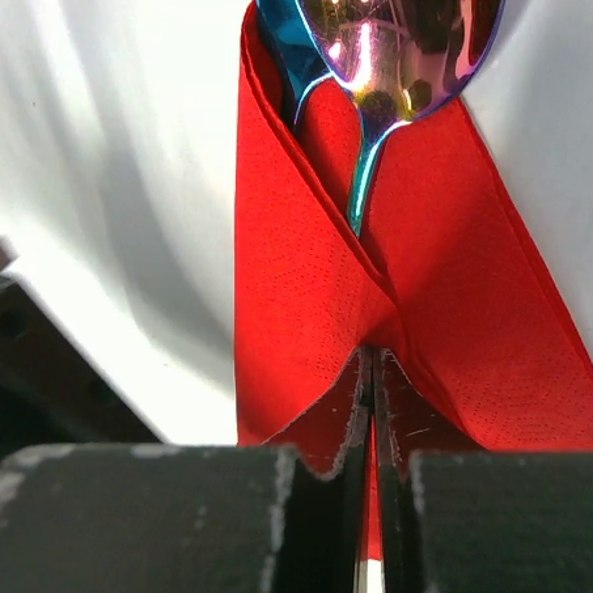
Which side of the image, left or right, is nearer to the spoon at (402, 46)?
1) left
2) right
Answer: 2) right
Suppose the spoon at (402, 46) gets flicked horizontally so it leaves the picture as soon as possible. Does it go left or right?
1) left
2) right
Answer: 2) right
